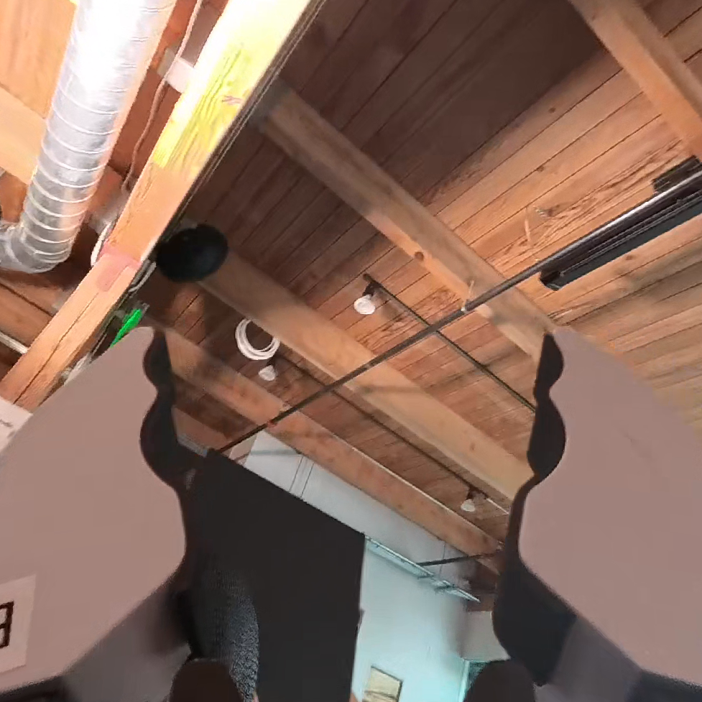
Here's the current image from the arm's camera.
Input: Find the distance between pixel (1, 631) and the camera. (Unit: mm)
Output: Roughly 66 mm
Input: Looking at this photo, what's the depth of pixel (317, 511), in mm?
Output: Roughly 866 mm
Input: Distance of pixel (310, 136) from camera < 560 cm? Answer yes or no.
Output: Yes
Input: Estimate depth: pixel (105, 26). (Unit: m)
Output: Roughly 1.894 m
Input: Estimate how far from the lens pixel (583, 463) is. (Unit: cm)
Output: Roughly 9.1 cm
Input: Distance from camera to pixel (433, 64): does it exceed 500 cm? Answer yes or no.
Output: No
